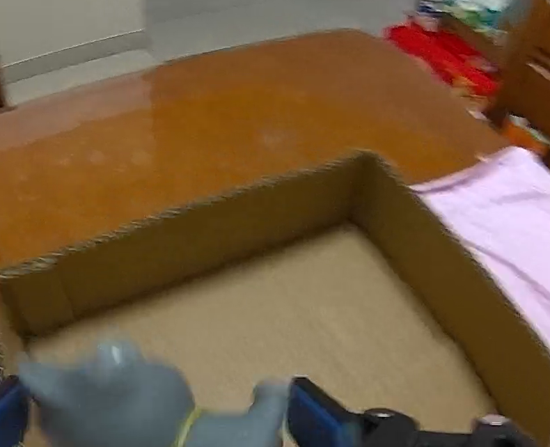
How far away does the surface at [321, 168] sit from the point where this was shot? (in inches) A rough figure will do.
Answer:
13 inches
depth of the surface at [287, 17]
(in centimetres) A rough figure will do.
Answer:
237 centimetres
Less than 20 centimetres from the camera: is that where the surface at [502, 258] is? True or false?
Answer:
false
